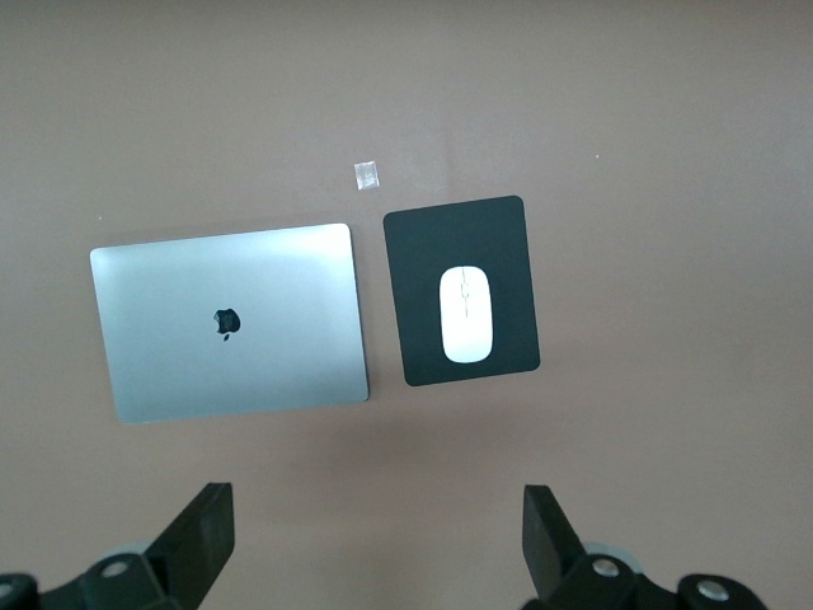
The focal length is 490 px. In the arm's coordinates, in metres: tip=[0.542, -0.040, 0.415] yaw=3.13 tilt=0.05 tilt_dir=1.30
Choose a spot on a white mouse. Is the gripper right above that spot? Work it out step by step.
White mouse: pixel (466, 331)
Spot straight below the gripper: (406, 313)
Offset right in the picture ≈ 0.070 m
Offset up in the picture ≈ -0.021 m
Picture right, in the arm's axes = (cos(yaw), sin(yaw)) = (cos(3.13), sin(3.13)) = (-1.000, 0.012)
Picture up, in the arm's axes = (-sin(yaw), cos(yaw)) = (-0.012, -1.000)
Move = offset right * picture right + offset up * picture up = 0.070 * (-1.000, 0.012) + (-0.021) * (-0.012, -1.000) = (-0.070, 0.022) m
Target = tip + move = (0.542, -0.040) + (-0.070, 0.022) = (0.472, -0.018) m
Length of the move = sqrt((-0.070)^2 + 0.022^2) = 0.073 m
Lined up (within 0.02 m)? 0.073 >= 0.02, so no
